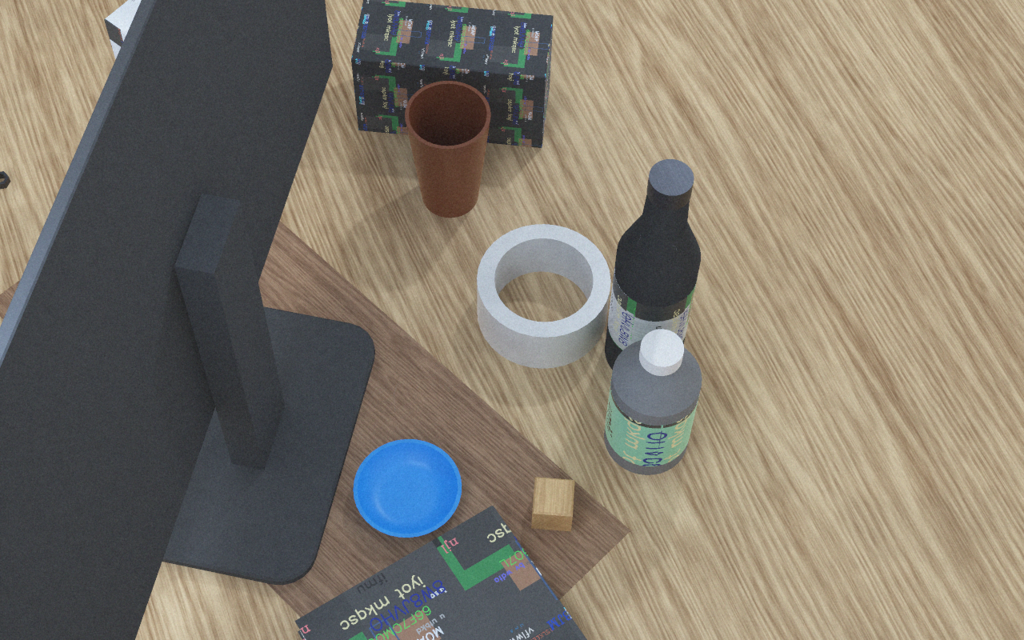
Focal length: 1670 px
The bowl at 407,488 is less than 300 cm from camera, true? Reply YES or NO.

YES

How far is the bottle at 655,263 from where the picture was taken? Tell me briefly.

The bottle at 655,263 sits about 116 cm away.

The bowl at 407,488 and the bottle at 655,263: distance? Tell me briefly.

approx 25 cm

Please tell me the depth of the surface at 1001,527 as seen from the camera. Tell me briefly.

Depth: 124 cm.

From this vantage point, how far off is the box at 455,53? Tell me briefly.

Around 134 cm.

